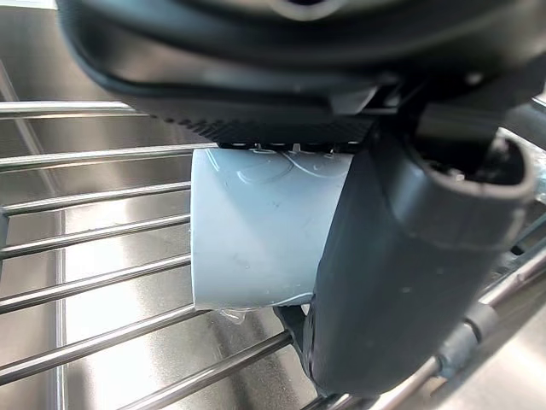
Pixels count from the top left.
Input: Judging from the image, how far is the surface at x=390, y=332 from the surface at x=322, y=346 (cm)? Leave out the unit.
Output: 2.5
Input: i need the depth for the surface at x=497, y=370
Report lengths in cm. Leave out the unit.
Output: 12.6
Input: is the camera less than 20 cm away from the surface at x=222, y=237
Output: Yes.
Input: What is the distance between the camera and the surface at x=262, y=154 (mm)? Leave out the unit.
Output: 87
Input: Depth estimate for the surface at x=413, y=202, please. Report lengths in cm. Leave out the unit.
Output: 4.6
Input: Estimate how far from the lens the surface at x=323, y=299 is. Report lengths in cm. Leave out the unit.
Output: 7.5
